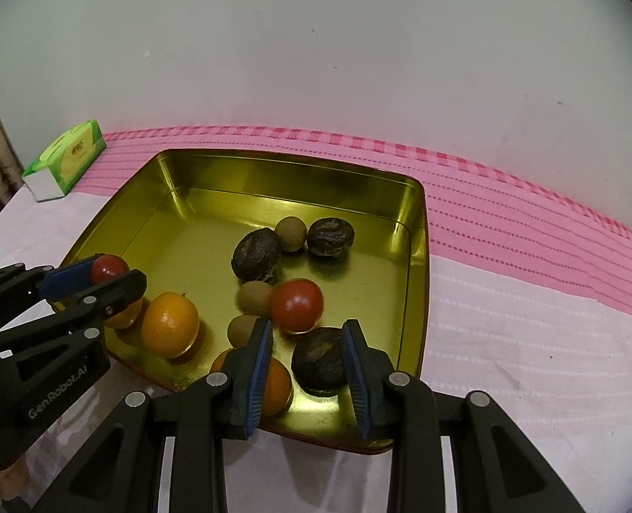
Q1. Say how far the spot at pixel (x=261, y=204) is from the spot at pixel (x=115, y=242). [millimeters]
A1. About 136 millimeters apart.

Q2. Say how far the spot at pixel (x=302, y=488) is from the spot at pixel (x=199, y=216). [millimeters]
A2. About 222 millimeters apart.

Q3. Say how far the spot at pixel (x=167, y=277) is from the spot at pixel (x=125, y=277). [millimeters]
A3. About 65 millimeters apart.

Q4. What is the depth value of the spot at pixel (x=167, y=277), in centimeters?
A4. Close to 18.8 centimeters.

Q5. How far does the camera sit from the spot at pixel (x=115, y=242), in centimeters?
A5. It's about 18.7 centimeters away.

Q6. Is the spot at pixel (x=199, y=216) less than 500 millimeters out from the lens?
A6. yep

